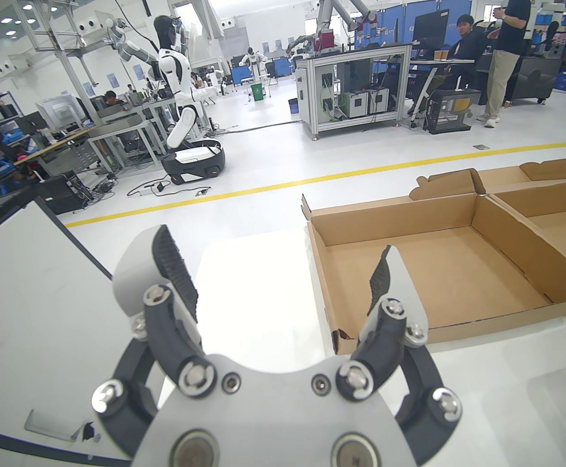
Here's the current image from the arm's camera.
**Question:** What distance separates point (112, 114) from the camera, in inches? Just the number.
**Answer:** 128

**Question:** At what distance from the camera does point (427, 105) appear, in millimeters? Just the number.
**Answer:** 2454

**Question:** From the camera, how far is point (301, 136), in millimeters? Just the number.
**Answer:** 3164

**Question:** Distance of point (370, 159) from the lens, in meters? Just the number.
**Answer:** 2.24

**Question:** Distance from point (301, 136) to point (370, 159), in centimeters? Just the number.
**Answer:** 131

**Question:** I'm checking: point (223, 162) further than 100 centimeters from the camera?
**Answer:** yep

